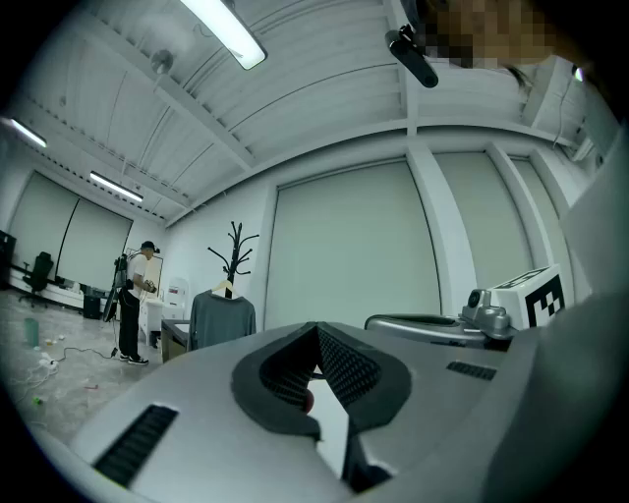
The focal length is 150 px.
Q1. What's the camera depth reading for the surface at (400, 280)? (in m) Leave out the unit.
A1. 1.1

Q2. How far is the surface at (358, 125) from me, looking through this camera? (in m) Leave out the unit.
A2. 1.2

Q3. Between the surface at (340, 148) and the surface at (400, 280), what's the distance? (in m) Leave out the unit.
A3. 1.5

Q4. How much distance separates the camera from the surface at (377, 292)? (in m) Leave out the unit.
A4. 1.1

